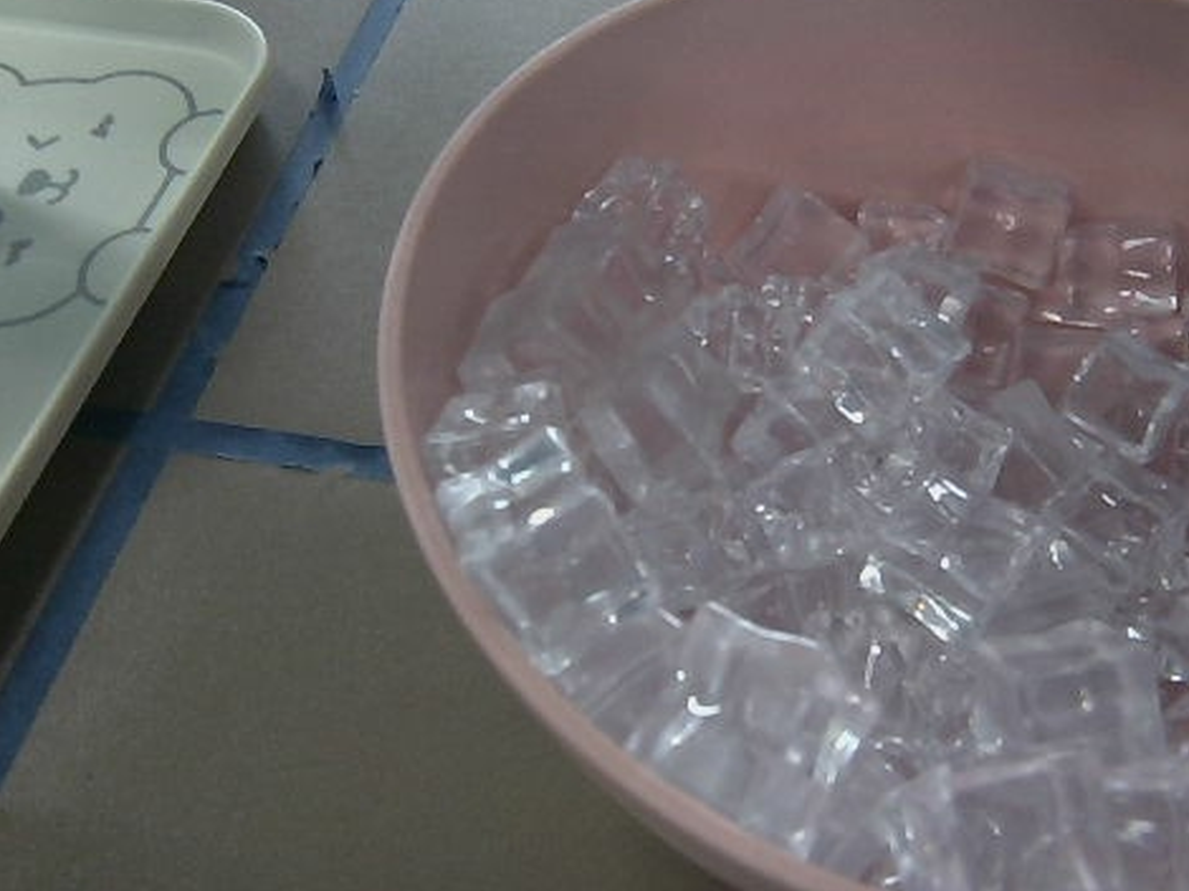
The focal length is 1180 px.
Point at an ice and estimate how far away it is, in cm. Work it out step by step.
Pixel: (1013, 213)
Edge pixels: (958, 207), (1059, 238)
Apparent size = √((1059 − 958)² + (238 − 207)²) = 106 px
Physical size ≈ 2.2 cm
Distance = focal length × physical size ÷ apparent size = 1180 × 2.2 ÷ 106 = 24.5 cm
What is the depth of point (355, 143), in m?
0.341
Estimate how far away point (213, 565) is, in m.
0.257
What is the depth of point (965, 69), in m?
0.246
